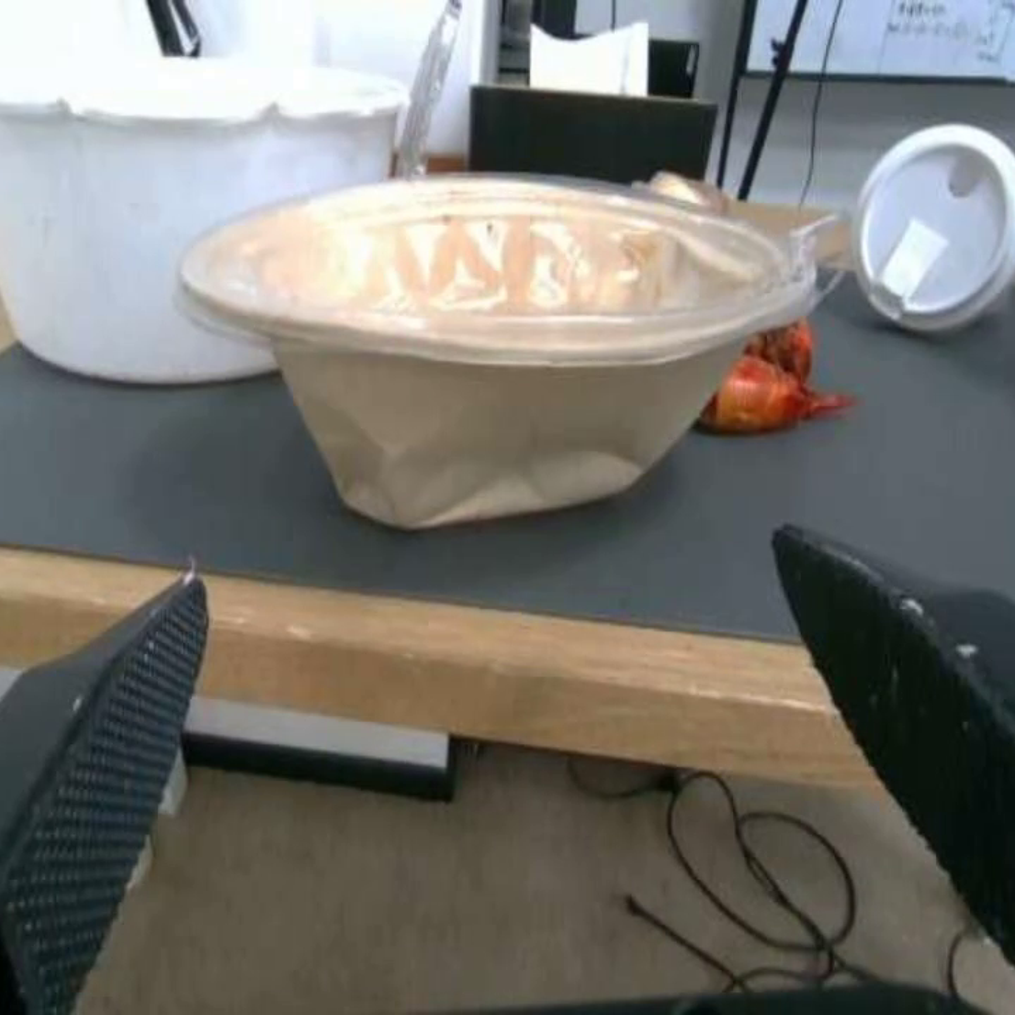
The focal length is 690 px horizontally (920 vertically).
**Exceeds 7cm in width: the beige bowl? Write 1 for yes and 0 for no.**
1

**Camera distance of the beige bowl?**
16cm

